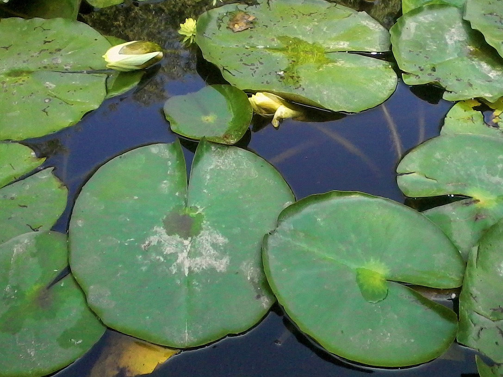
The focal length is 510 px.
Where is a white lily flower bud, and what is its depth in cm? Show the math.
Pixel: (133, 55)
Edges: (105, 59), (162, 52)
Apparent size = √((162 - 105)² + (59 - 52)²) = 57 px
True size ≈ 6.5 cm
Depth = focal length · true size / apparent size = 510 · 6.5 / 57 = 58.2 cm
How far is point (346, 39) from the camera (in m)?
0.613
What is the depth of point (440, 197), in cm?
49.6
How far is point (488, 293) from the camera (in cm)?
41.2
